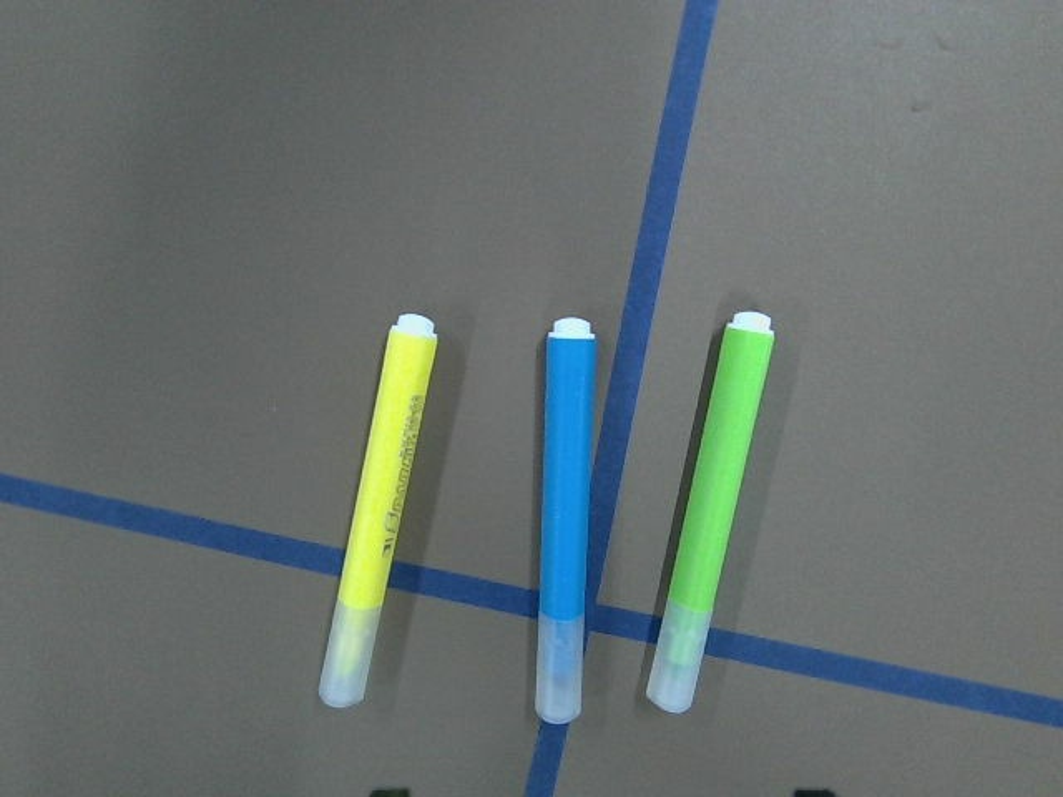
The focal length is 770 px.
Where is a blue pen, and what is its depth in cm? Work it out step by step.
Pixel: (570, 344)
Endpoints: (559, 723), (572, 318)
Span in pixels = √((572 - 559)² + (723 - 318)²) = 405 px
Actual span ≈ 13.5 cm
Distance from the camera = focal length × actual span / span in pixels = 770 × 13.5 / 405 = 25.7 cm
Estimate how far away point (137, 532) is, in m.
0.268
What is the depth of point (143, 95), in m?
0.255
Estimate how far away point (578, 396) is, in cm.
24.4
